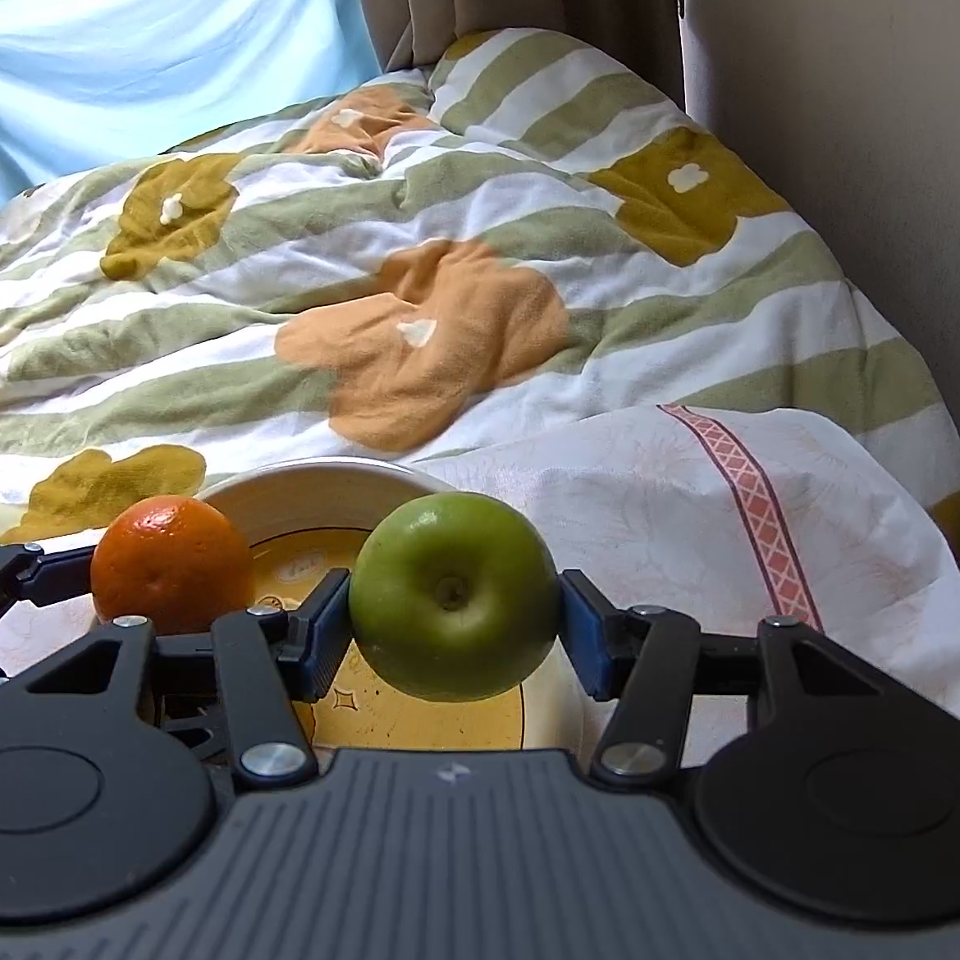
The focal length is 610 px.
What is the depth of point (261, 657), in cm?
8.3
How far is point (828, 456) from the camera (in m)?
0.238
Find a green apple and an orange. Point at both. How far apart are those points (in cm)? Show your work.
Green apple: at (453, 582), depth ≈ 12.1 cm
Orange: at (171, 560), depth ≈ 18.6 cm
Difference across the image ≈ 9.4 cm
Depth difference = 18.6 - 12.1 = 6.5 cm
Distance = √(difference across the image² + depth difference²) = √(9.4² + 6.5²) = 11.4 cm
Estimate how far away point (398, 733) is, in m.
0.205
